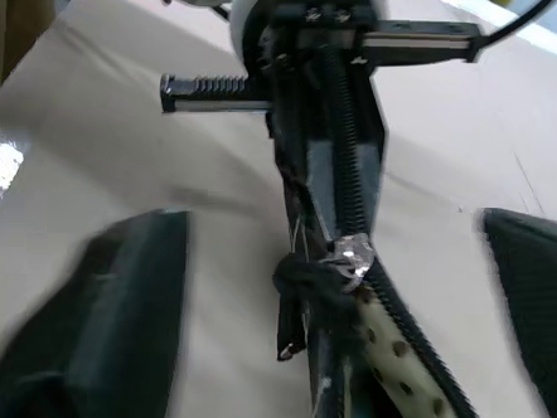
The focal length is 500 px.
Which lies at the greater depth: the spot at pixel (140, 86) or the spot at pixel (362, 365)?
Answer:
the spot at pixel (140, 86)
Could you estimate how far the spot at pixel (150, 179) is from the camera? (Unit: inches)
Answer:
10.1 inches
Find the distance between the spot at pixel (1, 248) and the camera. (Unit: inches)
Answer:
8.1 inches
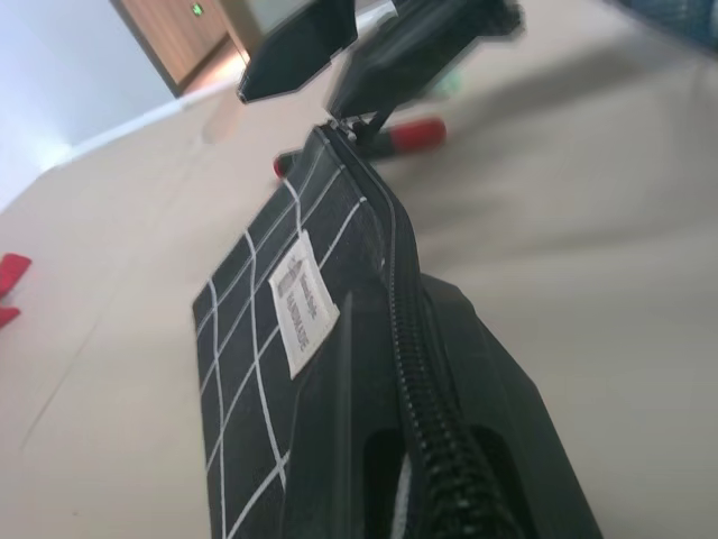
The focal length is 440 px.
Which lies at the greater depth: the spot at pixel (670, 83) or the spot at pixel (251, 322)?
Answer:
the spot at pixel (670, 83)
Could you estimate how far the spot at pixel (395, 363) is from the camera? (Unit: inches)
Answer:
2.5 inches
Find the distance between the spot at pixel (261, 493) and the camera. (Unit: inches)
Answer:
5.2 inches
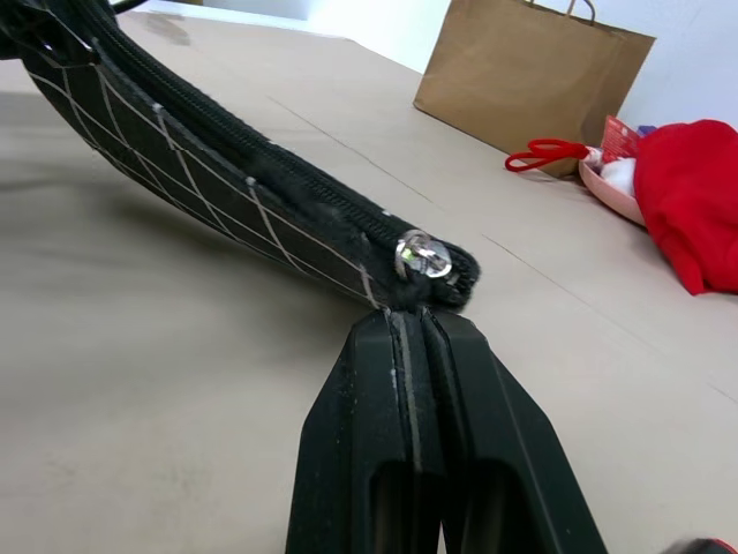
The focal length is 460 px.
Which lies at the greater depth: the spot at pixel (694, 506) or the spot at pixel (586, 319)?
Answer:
the spot at pixel (586, 319)
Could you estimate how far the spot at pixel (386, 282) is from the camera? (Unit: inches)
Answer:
4.3 inches
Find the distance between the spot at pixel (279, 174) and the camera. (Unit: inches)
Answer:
5.3 inches
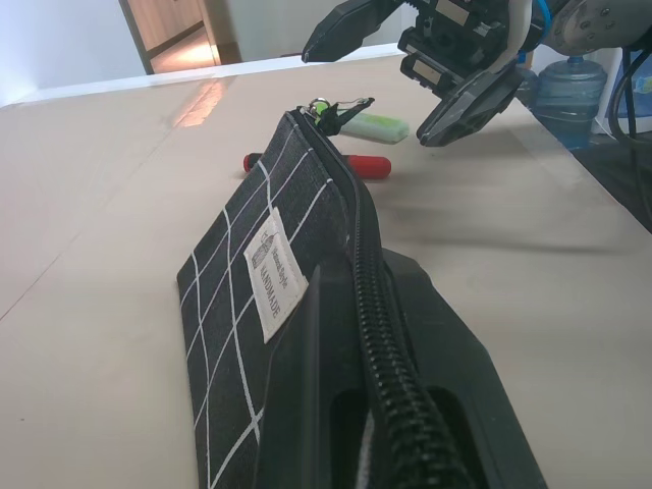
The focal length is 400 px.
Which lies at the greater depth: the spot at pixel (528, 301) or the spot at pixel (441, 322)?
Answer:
the spot at pixel (528, 301)
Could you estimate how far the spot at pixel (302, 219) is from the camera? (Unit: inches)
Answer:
5.8 inches
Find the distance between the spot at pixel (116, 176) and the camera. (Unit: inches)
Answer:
16.4 inches
